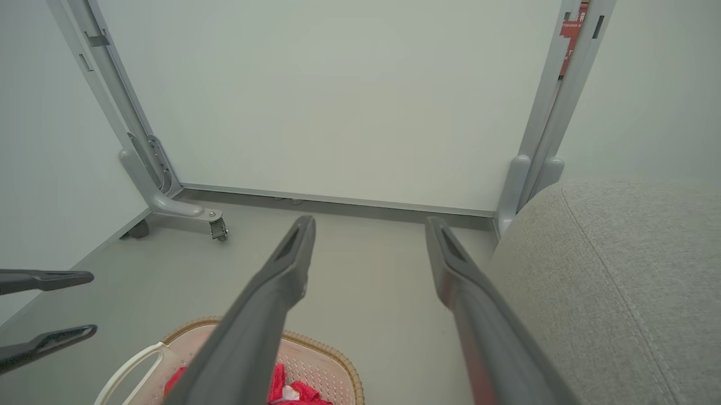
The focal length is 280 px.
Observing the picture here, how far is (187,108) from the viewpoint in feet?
2.29

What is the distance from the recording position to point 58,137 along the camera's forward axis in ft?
1.74

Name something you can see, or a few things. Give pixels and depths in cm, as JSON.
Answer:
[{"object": "seat", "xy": [619, 281], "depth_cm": 21.9}]

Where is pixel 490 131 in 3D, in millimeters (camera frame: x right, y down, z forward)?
(275, -151, 578)

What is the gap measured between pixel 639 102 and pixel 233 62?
2.674ft

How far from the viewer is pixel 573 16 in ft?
1.46

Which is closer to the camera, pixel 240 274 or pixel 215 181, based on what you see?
pixel 240 274

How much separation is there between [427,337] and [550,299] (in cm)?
30.6

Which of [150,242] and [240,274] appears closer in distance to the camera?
[240,274]

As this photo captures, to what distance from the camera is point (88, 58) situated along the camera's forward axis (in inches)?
22.10

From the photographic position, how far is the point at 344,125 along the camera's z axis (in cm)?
64.0

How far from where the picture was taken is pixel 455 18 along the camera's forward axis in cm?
47.9

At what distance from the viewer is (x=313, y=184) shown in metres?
0.76

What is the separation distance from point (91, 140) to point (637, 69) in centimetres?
109.7

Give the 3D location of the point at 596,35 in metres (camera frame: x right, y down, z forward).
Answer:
(0.403, -0.287, 0.448)

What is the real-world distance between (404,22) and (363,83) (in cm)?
13.4

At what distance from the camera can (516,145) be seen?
0.58m

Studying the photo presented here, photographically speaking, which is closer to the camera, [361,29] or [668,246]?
[668,246]
